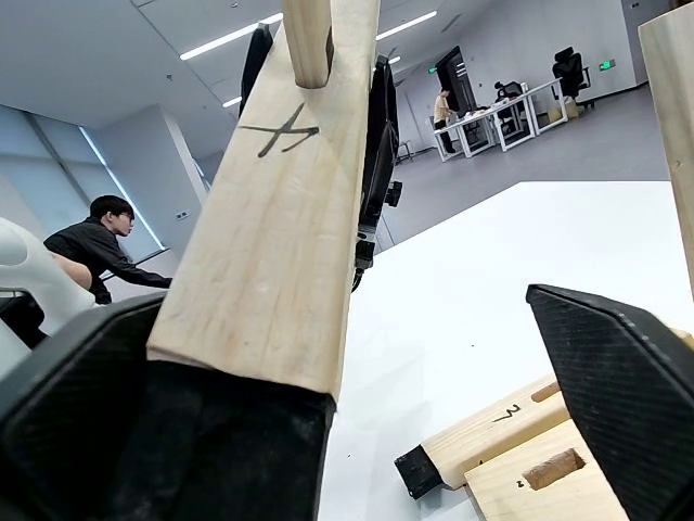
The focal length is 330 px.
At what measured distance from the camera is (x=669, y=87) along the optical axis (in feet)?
0.592

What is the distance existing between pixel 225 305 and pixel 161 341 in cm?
1.4

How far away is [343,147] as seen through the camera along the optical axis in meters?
0.095

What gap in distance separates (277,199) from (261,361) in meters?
0.042

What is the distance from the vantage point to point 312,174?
90mm

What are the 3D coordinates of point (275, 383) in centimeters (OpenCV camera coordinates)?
(-1.6, 2.1, 6.6)

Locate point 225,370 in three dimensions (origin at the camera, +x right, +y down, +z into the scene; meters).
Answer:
(-0.027, 0.019, 0.066)

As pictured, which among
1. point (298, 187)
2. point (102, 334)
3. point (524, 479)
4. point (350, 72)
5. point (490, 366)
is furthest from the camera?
point (490, 366)

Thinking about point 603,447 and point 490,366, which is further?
point 490,366

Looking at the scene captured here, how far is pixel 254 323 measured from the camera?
0.070 metres

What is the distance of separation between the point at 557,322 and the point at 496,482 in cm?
18.1

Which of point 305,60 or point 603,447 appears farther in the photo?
point 305,60

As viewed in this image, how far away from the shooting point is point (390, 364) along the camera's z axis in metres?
0.412

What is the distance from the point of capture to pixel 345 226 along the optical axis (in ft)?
0.273

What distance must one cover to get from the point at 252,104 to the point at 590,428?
124mm

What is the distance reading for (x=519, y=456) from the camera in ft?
0.728

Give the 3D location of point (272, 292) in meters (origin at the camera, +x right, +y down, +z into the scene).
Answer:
(-0.019, 0.003, 0.074)

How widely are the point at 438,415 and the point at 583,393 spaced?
0.852 ft

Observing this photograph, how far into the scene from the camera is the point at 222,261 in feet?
0.255

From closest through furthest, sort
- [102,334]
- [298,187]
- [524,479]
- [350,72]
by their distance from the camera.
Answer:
1. [102,334]
2. [298,187]
3. [350,72]
4. [524,479]

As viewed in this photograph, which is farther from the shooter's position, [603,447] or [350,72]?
[350,72]

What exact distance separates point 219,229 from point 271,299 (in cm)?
2.4

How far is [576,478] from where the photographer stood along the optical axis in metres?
0.192
